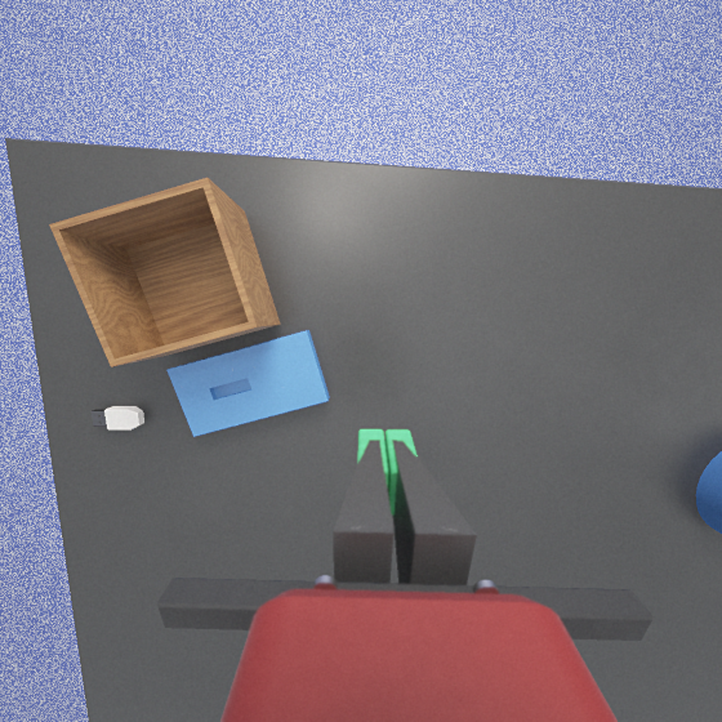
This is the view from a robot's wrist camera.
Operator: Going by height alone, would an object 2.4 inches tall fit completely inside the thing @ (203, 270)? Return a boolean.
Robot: False
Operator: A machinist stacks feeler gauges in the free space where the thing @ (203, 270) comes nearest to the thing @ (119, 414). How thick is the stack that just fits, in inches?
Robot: 1.9
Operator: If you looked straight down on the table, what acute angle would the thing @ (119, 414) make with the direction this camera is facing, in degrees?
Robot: 87
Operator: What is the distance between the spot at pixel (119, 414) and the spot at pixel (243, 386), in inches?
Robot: 3.6
